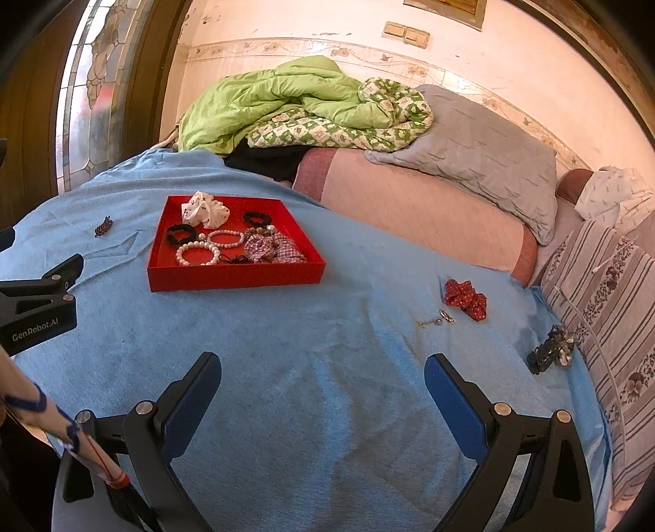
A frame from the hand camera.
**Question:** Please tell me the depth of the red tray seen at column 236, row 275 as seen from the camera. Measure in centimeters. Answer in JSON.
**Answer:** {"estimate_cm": 29.8}

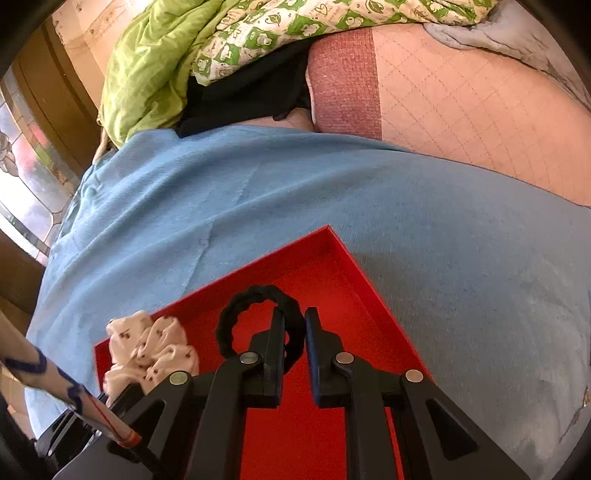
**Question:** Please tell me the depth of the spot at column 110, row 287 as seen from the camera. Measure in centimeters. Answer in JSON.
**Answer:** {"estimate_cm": 19.9}

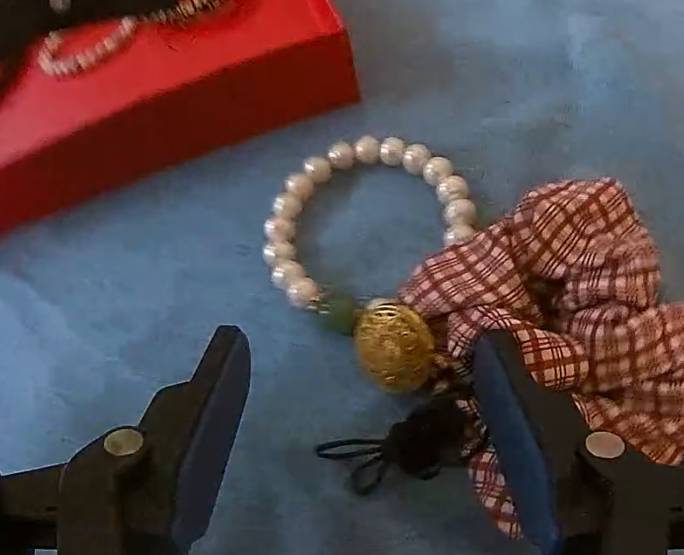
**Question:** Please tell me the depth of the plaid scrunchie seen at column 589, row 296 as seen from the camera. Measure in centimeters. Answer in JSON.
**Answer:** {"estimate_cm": 12.0}

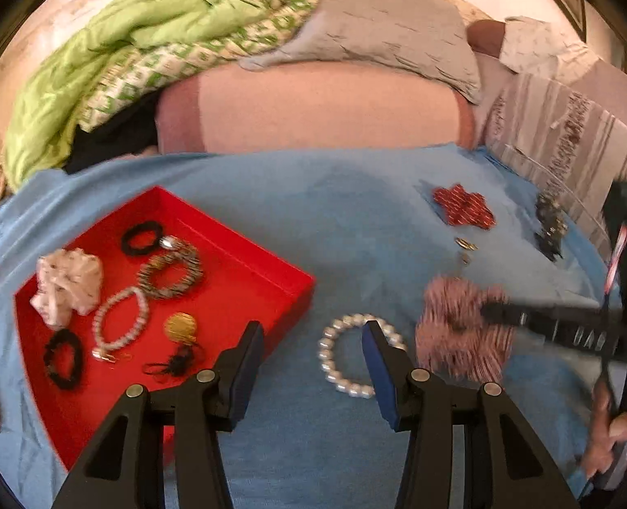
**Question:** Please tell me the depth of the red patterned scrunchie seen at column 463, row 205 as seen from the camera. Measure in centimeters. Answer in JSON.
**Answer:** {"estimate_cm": 29.8}

